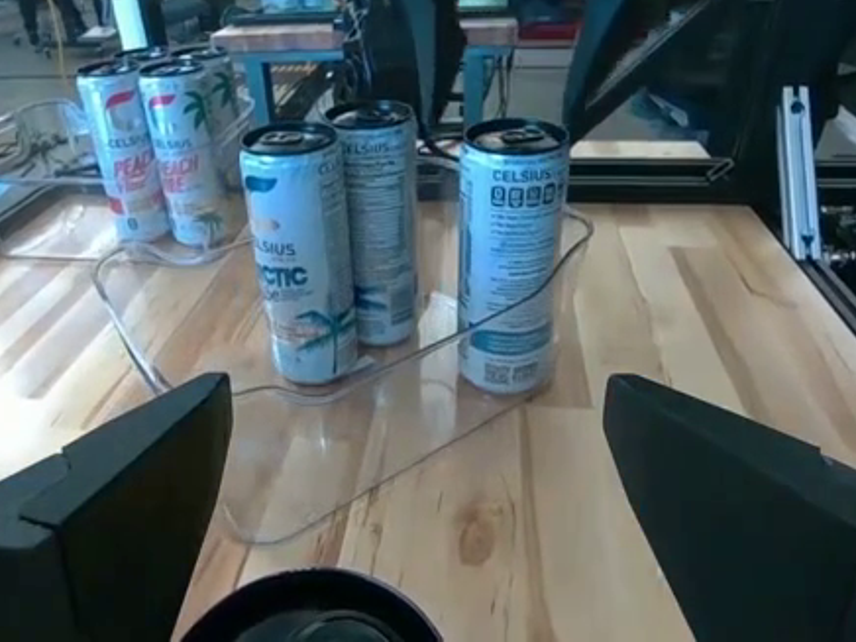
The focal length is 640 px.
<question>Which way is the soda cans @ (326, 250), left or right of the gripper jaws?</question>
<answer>Left.</answer>
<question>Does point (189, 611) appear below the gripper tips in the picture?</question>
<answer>Yes.</answer>
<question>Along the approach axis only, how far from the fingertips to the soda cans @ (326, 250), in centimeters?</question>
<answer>About 26.0 cm.</answer>
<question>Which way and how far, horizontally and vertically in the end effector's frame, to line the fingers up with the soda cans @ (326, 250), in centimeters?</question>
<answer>3.6 cm left, 4.7 cm down.</answer>
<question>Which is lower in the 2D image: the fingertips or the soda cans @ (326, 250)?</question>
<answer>The fingertips.</answer>
